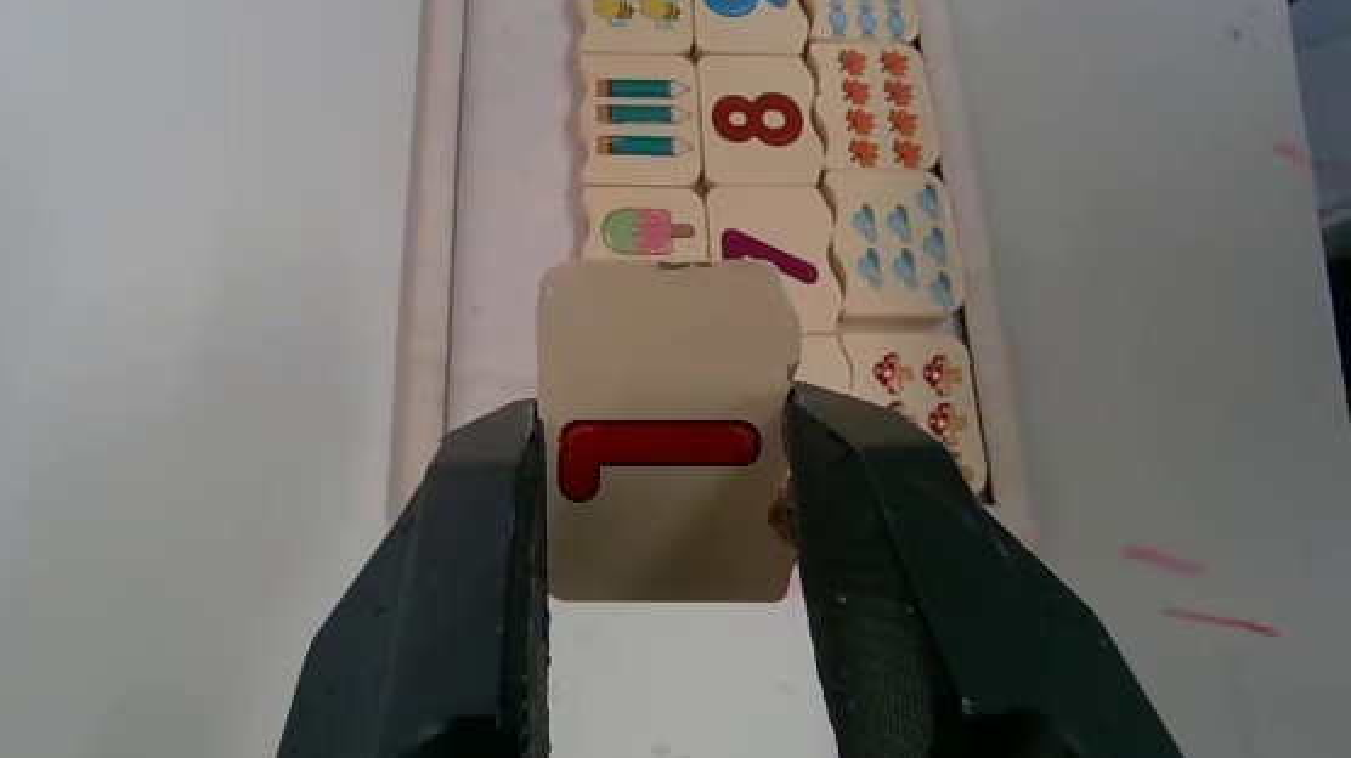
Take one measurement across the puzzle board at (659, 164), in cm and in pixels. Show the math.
True size ≈ 13.1 cm
Edges: (416, 152), (976, 180)
Size in the image = sqrt((976 - 416)^2 + (180 - 152)^2) = 561 px
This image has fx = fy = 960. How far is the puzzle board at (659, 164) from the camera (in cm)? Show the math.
Distance from the camera = focal length * true size / size in the image = 960 * 13.1 / 561 = 22.4 cm
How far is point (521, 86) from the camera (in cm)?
22.7
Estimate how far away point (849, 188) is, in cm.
21.7
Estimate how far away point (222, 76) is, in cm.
22.7
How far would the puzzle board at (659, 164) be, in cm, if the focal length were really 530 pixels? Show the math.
Distance from the camera = focal length * true size / size in the image = 530 * 13.1 / 561 = 12.4 cm
